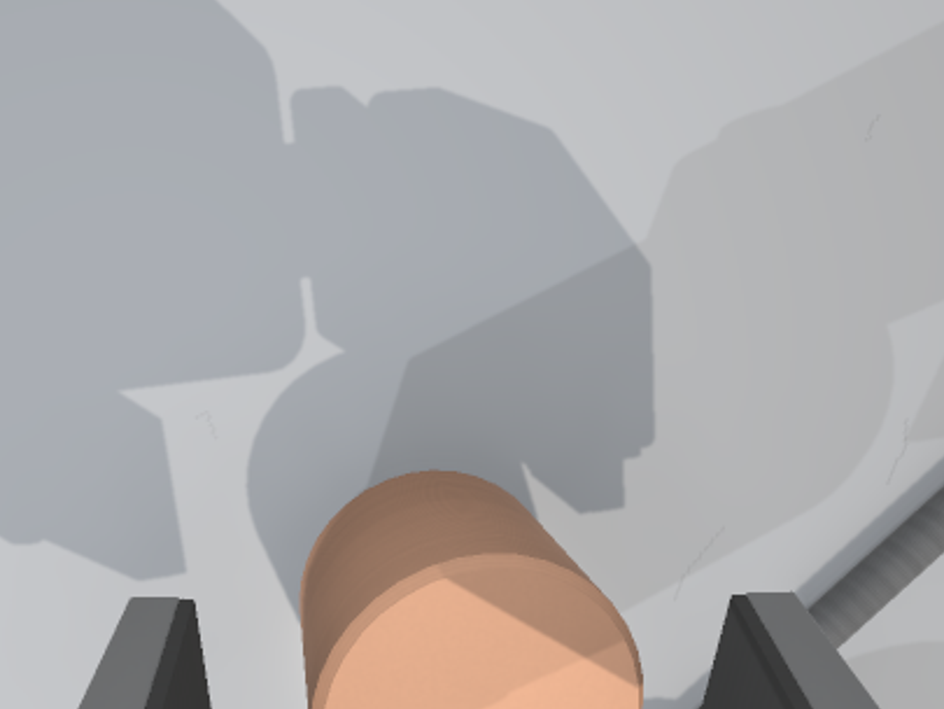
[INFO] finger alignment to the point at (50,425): 0.060 meters to the left and 0.019 meters up
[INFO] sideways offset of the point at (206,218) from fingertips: 0.036 meters to the left
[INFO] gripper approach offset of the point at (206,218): 0.040 meters
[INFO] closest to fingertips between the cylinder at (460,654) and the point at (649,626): the cylinder at (460,654)
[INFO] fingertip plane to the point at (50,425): 0.027 meters
